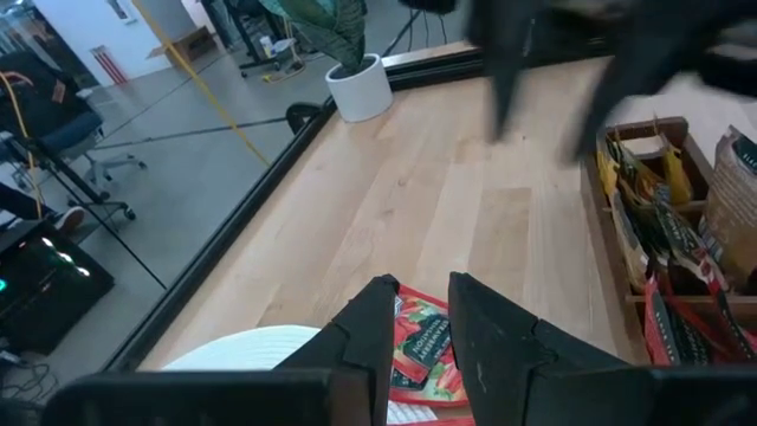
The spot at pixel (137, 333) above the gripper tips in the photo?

No.

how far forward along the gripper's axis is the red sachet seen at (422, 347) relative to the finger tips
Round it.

Roughly 5 in.

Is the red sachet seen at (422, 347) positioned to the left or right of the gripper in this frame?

Right.

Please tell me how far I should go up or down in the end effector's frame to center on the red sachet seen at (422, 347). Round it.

5 in down.

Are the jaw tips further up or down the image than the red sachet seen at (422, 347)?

Up.

